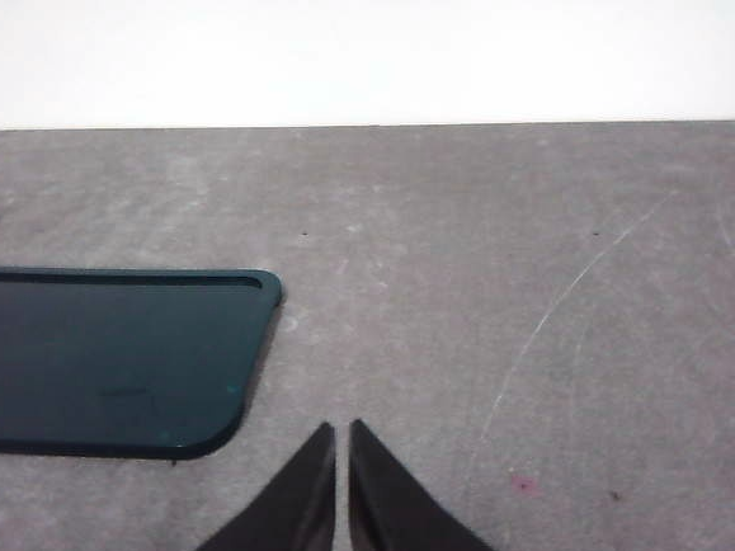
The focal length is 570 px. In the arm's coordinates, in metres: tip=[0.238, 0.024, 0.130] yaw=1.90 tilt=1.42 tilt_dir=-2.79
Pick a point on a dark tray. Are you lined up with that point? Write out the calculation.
Dark tray: pixel (74, 362)
Spot straight below the gripper: below the image
Error right in the image ~ -0.164 m
Error up in the image ~ 0.178 m
Image right, in the arm's axes = (cos(yaw), sin(yaw)) = (cos(1.90), sin(1.90)) = (-0.323, 0.946)
Image up, in the arm's axes = (-sin(yaw), cos(yaw)) = (-0.946, -0.323)
Move = error right * image right + error up * image up = -0.164 * (-0.323, 0.946) + 0.178 * (-0.946, -0.323) = (-0.115, -0.213) m
Target = tip + move = (0.238, 0.024) + (-0.115, -0.213) = (0.123, -0.189) m
Distance to move = sqrt((-0.115)**2 + (-0.213)**2) = 0.242 m
Lined up (within 0.02 m)? 0.242 >= 0.02, so no
